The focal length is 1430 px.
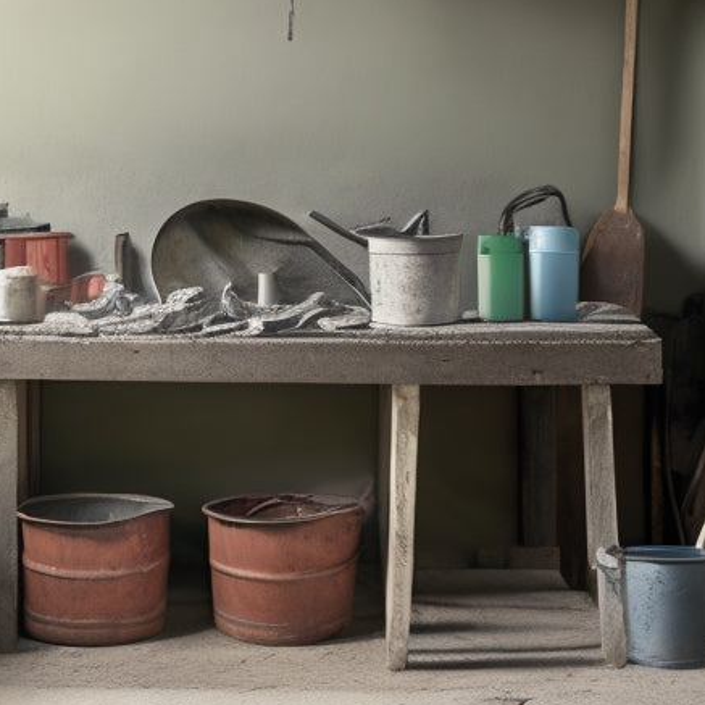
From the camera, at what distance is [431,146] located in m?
5.16

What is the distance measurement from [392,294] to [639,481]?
1.45 meters

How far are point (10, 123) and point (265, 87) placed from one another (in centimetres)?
94

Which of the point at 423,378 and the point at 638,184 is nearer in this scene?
the point at 423,378

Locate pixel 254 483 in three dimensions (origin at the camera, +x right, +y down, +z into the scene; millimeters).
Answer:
(-366, 483, 5326)

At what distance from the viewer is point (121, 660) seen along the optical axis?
4424 mm

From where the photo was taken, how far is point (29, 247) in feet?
15.9

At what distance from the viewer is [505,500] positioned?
5.38 meters

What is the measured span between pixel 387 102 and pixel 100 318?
4.41ft

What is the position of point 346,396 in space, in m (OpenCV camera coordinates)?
(-0.02, 0.16, 5.29)

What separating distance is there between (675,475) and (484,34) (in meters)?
1.73

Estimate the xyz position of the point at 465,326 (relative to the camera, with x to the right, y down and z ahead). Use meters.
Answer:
(0.35, -0.08, 4.53)

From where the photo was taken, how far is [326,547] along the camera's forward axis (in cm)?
455

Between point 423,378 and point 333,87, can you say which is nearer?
point 423,378

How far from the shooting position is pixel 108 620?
178 inches

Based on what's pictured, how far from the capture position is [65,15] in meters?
5.02

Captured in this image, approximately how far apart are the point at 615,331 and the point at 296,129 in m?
1.44

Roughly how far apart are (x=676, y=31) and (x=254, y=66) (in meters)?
1.54

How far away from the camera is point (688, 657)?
441 centimetres

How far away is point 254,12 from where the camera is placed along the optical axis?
506 cm

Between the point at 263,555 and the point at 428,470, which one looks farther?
the point at 428,470
